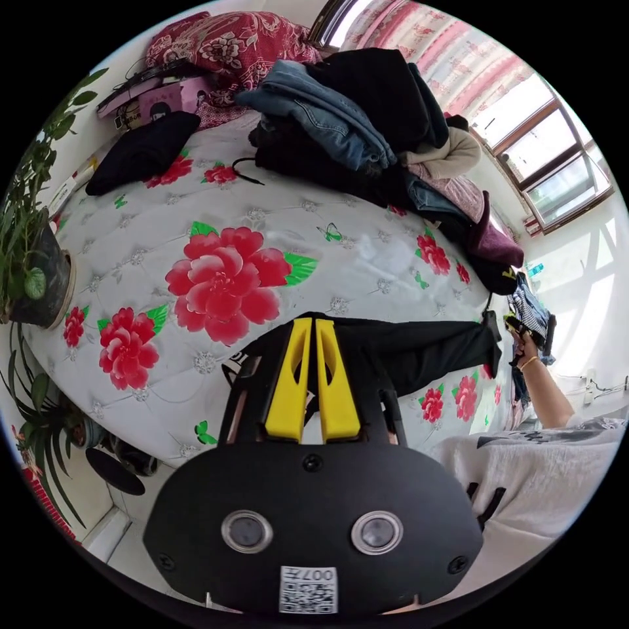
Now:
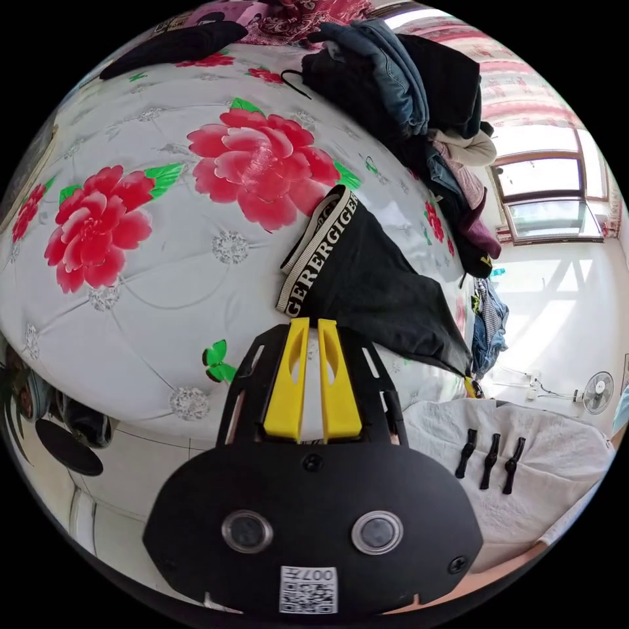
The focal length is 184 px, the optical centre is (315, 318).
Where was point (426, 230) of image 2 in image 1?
[419, 272]
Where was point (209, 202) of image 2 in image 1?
[187, 332]
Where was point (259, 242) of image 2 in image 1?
[222, 355]
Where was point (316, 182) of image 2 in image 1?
[265, 288]
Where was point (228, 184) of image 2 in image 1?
[197, 315]
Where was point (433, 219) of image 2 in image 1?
[431, 253]
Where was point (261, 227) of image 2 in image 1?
[222, 344]
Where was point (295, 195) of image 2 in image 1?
[247, 308]
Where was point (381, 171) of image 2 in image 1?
[347, 234]
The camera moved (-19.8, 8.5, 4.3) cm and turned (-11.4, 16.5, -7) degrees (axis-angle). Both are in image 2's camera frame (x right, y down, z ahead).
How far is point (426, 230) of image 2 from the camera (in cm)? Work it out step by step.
In image 1: (419, 272)
Lens distortion: too large to triangulate
Depth ≈ 56.6 cm
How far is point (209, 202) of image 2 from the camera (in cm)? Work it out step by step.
In image 1: (187, 332)
Lens distortion: too large to triangulate
Depth ≈ 18.4 cm
